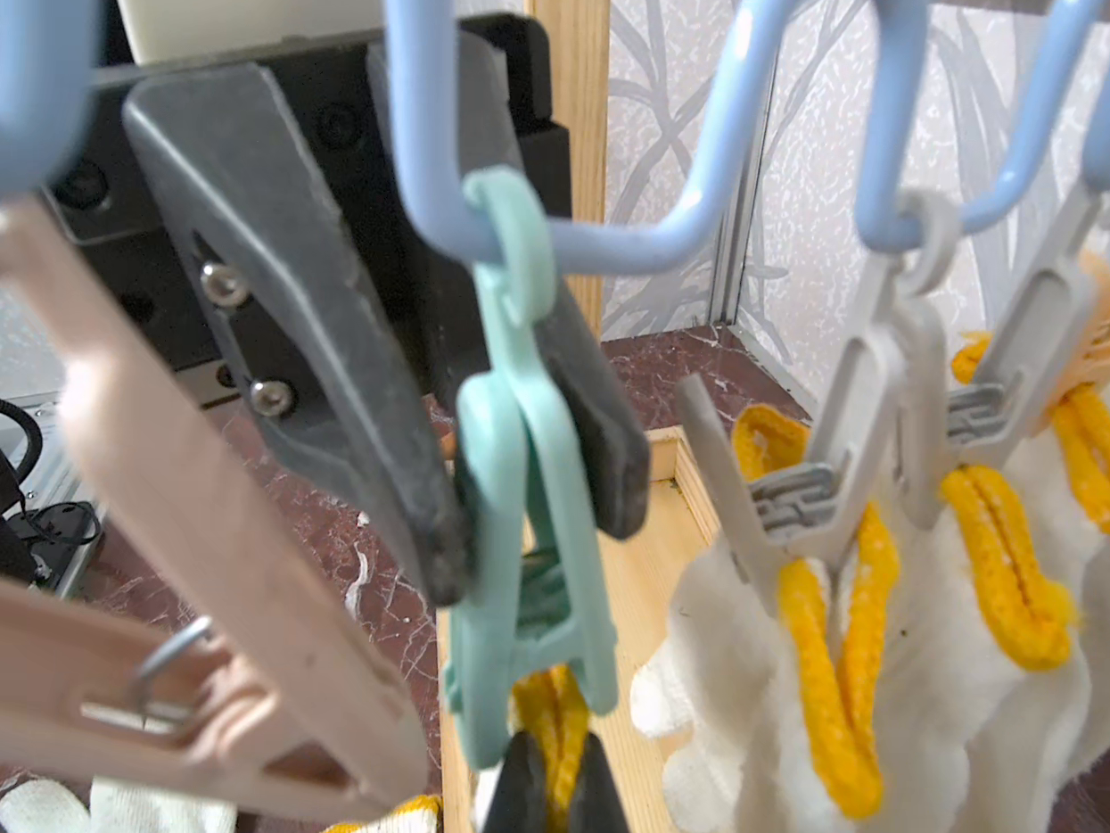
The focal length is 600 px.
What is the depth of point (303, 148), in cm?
8.3
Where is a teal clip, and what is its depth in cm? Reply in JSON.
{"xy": [547, 604], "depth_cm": 7.7}
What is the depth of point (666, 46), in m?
0.671
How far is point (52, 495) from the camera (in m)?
0.581
